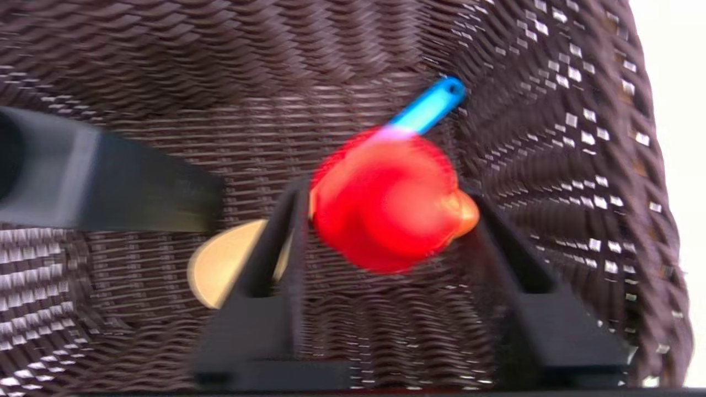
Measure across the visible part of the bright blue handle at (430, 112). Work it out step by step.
Physical span ≈ 1.7 cm
Edge pixels: (418, 97), (438, 121)
Span in the image = √((438 - 418)² + (121 - 97)²) = 31 px
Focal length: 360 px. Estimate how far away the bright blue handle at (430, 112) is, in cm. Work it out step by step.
Distance = focal length × physical span / span in the image = 360 × 1.7 / 31 = 19.7 cm
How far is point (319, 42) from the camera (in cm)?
17.9
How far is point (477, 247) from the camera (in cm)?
10.6
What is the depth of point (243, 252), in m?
0.191
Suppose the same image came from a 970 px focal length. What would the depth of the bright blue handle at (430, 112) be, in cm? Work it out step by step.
Distance = focal length × physical span / span in the image = 970 × 1.7 / 31 = 53.2 cm
